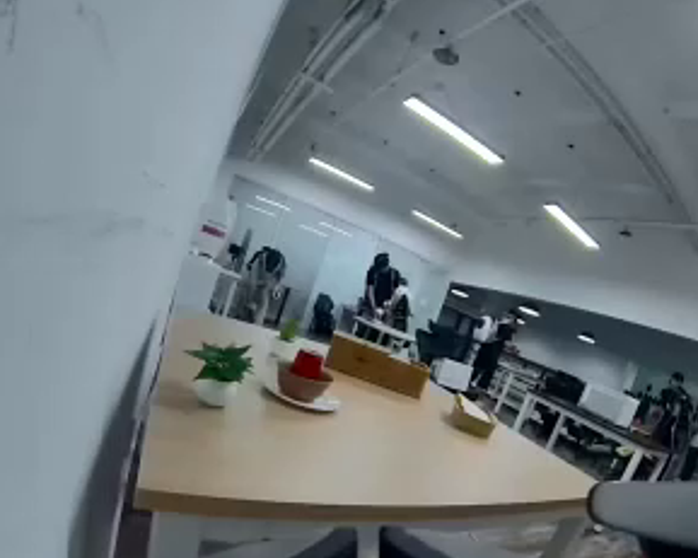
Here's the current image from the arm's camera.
- The spot at column 394, row 102 from the spot at column 85, row 223, distance? Answer in m.
- 4.74 m
- The spot at column 329, row 56 from the spot at column 525, row 124, distance? Answer in m.
- 2.17 m
- The spot at column 655, row 283 from the spot at column 539, row 189, distance? Answer in m.
- 2.05 m
